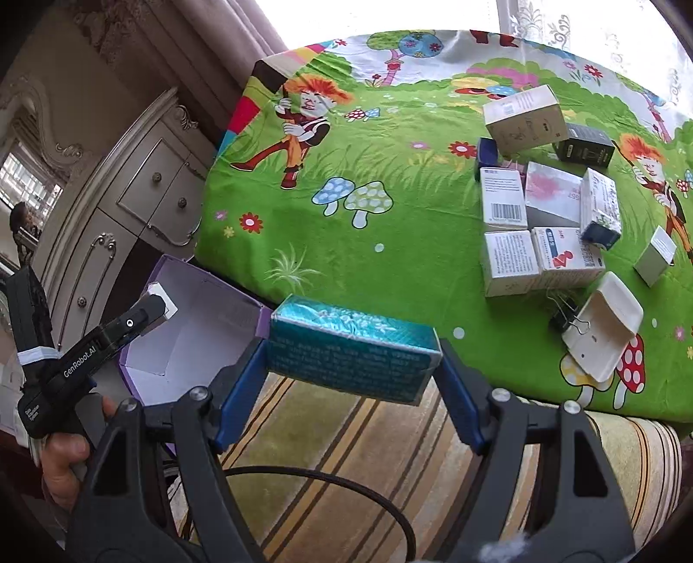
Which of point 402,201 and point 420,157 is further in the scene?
point 420,157

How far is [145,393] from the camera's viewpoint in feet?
1.035

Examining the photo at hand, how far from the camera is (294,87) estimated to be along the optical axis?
15.47 inches

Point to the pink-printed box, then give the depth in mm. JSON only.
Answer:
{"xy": [552, 190], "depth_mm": 191}

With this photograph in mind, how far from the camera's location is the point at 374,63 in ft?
1.471

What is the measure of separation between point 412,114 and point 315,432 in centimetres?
41.4

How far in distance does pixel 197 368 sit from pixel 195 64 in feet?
2.275

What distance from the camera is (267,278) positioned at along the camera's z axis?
0.957 ft

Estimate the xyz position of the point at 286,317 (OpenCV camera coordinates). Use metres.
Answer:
(-0.025, 0.019, 0.099)

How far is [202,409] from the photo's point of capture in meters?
0.064

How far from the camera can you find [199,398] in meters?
0.067

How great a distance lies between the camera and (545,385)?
0.159m

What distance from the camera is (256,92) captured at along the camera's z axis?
363 millimetres

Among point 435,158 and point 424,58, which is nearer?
point 435,158

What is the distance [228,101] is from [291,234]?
528 mm

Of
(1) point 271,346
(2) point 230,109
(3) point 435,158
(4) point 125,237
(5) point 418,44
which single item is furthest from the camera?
(2) point 230,109

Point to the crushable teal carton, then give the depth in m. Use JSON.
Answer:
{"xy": [351, 351], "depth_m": 0.098}

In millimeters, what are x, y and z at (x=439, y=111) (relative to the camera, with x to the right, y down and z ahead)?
(134, -238, 338)

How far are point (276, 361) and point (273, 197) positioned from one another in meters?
0.292
